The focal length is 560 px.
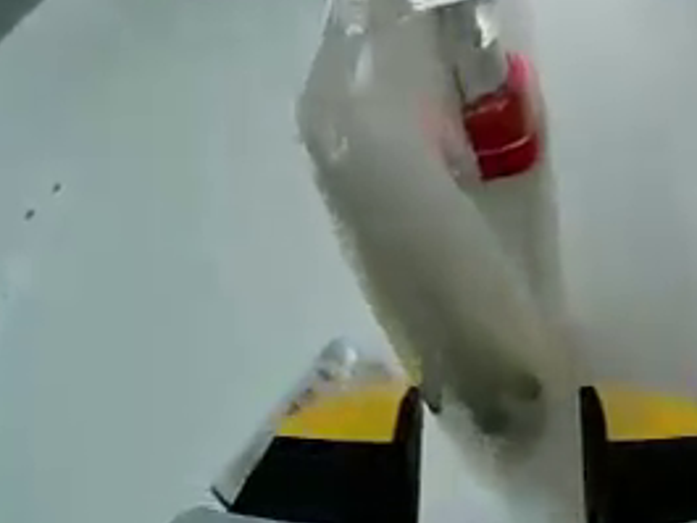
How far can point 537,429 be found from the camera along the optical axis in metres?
0.20

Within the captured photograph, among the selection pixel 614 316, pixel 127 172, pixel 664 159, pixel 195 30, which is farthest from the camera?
pixel 195 30

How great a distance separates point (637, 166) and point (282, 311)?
0.630 feet

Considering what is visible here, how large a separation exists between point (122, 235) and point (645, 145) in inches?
12.82

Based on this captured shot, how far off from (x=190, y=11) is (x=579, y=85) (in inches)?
17.95

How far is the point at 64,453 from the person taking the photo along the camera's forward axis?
0.862ft

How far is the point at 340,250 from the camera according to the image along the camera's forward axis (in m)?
0.28

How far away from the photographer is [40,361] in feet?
1.01

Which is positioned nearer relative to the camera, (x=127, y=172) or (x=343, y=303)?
(x=343, y=303)

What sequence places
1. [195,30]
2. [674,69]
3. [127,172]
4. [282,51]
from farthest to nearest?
[195,30] > [282,51] > [127,172] > [674,69]

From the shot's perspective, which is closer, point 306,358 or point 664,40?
point 306,358

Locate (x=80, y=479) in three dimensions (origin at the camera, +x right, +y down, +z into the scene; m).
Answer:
(-0.143, 0.116, 0.250)

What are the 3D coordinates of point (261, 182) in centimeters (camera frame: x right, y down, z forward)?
(-5.4, -4.6, 33.9)

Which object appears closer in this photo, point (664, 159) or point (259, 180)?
point (664, 159)

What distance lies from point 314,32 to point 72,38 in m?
0.46

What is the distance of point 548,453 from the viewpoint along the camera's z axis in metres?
0.19

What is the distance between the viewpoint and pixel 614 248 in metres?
0.23

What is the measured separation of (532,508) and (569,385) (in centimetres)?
5.2

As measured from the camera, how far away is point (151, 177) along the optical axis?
0.38m

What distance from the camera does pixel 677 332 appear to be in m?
0.20

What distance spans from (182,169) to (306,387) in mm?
221

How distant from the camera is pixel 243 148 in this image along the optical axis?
1.205ft

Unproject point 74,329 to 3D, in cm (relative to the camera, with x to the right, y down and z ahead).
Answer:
(-17.1, 4.8, 31.5)
